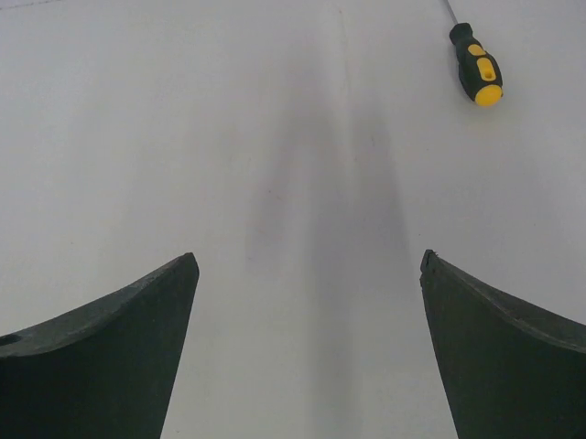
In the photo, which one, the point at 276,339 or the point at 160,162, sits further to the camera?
the point at 160,162

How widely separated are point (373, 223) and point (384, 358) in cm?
8.2

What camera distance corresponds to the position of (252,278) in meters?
0.24

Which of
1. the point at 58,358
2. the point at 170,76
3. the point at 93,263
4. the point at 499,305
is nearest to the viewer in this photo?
the point at 58,358

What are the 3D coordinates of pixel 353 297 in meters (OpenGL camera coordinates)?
(0.035, -0.045, -0.226)

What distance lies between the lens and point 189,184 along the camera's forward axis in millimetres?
284

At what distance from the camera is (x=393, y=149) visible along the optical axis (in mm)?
272

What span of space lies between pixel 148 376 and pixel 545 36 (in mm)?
363

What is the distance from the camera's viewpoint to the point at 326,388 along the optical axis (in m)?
0.21

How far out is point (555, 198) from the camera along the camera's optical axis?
0.24 meters

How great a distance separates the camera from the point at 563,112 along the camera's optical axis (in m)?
0.27

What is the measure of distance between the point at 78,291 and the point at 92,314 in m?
0.19

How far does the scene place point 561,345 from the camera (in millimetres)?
68

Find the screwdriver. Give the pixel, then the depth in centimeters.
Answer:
[476, 71], 26.2 centimeters

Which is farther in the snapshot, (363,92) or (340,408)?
(363,92)

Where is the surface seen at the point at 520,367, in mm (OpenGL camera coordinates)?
(46, -30, -77)

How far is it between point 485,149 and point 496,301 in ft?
0.64

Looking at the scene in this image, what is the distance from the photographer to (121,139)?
0.32 m
